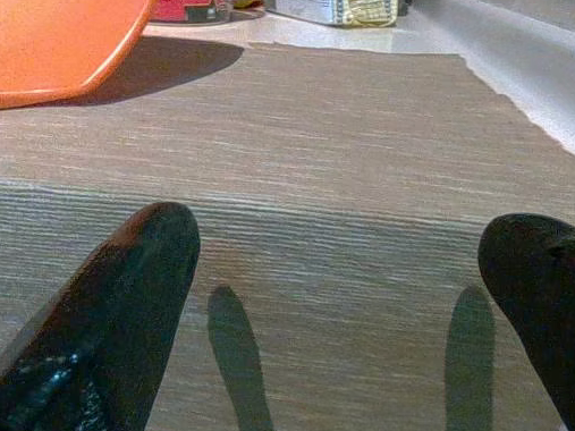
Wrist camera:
distance from camera to the spot at column 434, row 103? Answer in a sentence. Measured from the camera, the spot at column 434, row 103 is 0.210 metres away.
Which one is deeper in the image, the spot at column 351, row 100 or the spot at column 439, row 311? Answer in a sentence. Checking the spot at column 439, row 311 against the spot at column 351, row 100, the farther from the camera turns out to be the spot at column 351, row 100.
depth of the spot at column 375, row 76
Answer in a sentence. The distance between the lens and the spot at column 375, row 76 is 0.250 metres.
